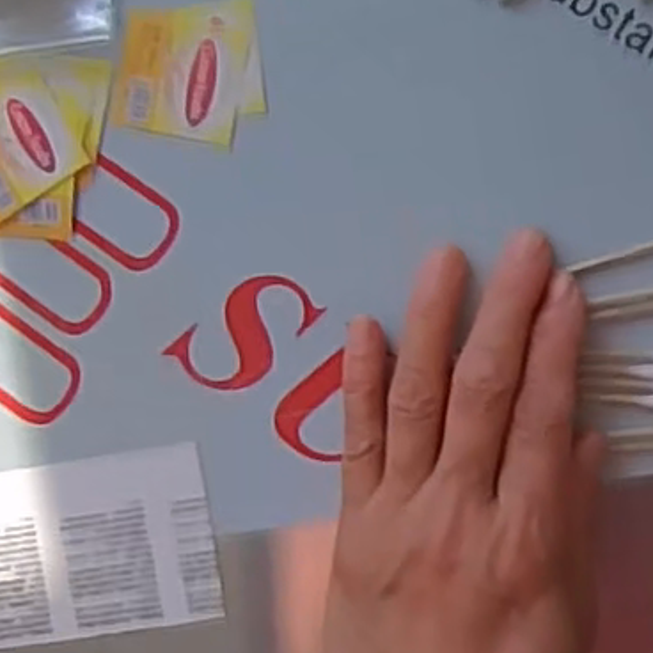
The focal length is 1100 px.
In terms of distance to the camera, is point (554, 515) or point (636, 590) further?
point (636, 590)

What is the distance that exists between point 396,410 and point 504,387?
0.035 m

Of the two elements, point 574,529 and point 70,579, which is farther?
point 70,579

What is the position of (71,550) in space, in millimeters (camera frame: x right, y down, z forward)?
(-88, 76, 387)

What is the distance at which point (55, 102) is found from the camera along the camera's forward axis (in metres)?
0.370

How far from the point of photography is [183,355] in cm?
37.4

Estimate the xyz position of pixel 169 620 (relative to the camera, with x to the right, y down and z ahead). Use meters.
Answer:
(-0.053, 0.098, 0.382)

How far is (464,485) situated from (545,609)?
4.1 centimetres

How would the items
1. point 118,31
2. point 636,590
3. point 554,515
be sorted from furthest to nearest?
point 636,590
point 118,31
point 554,515

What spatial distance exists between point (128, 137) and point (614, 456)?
0.625 feet

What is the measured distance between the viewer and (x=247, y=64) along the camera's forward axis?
0.359 meters

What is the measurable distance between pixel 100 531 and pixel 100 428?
3.5 centimetres

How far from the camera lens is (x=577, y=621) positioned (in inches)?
13.30

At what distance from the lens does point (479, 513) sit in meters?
0.330

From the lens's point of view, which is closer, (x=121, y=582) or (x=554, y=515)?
(x=554, y=515)

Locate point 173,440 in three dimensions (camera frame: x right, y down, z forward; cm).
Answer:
(-5.2, 3.8, 37.7)

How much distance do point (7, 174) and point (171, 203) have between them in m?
0.058

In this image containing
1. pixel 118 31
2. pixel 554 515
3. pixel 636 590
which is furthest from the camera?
pixel 636 590

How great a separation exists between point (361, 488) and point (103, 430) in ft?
0.302

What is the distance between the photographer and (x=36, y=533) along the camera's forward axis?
388mm

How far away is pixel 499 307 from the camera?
337 millimetres

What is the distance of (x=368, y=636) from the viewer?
34.9 centimetres

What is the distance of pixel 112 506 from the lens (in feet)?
1.258
